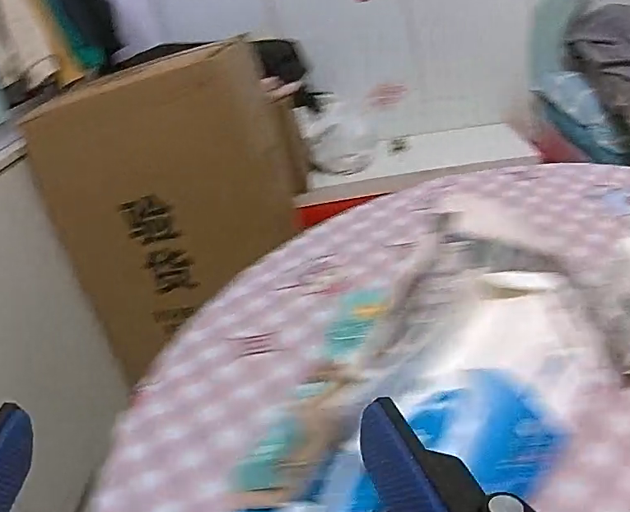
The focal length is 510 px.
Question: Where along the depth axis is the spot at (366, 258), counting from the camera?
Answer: 37.8 centimeters.

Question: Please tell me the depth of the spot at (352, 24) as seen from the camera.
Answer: 137.7 centimeters.

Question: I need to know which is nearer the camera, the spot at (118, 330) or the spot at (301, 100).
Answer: The spot at (118, 330).

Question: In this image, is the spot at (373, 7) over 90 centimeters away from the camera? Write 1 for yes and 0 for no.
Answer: 1

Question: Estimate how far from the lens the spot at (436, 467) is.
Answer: 9.0 centimeters.

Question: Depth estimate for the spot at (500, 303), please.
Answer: 22.1 centimeters.

